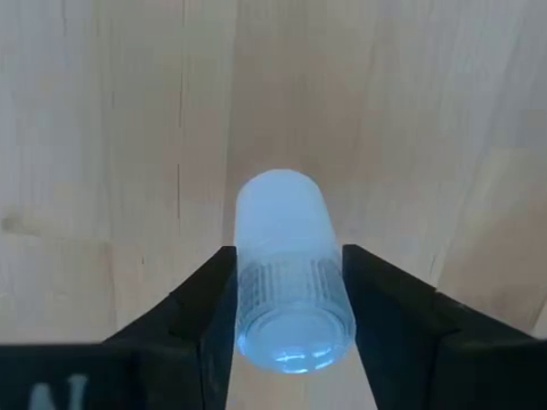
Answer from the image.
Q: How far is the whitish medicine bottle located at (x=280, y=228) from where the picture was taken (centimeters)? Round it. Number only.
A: 11
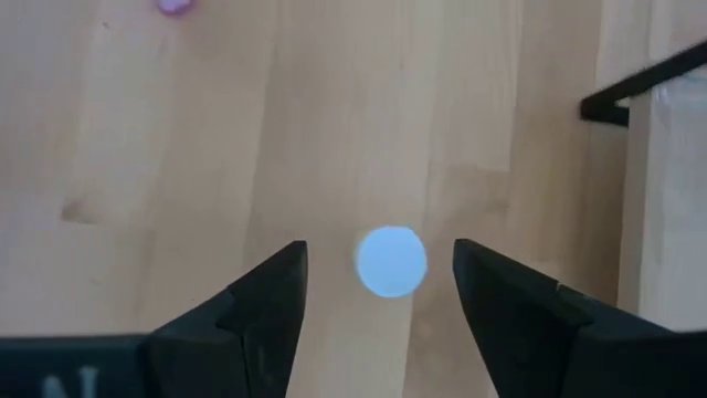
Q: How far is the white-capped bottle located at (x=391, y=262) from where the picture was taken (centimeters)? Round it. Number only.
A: 13
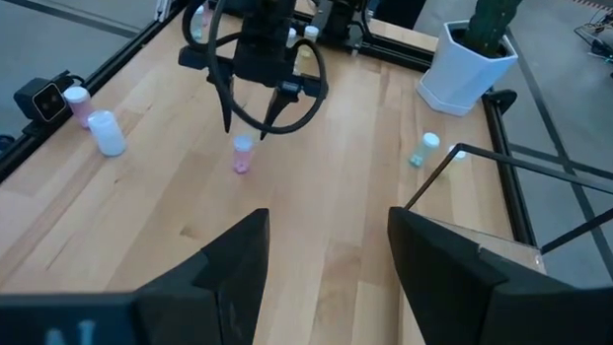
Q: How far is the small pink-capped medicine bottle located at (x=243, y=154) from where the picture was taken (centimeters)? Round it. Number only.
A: 44
